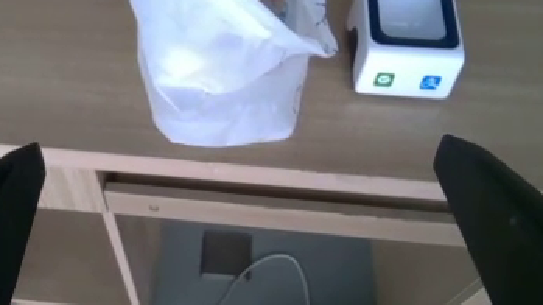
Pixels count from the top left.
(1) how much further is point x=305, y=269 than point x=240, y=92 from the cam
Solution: ~757 millimeters.
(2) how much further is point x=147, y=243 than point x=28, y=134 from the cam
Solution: ~485 millimeters.
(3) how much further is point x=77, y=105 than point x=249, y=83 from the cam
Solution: ~66 millimeters.
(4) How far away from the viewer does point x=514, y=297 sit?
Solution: ~104 millimeters.
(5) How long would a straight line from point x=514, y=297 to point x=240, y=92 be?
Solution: ~343 millimeters.
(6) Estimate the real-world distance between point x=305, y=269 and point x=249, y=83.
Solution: ~832 millimeters.
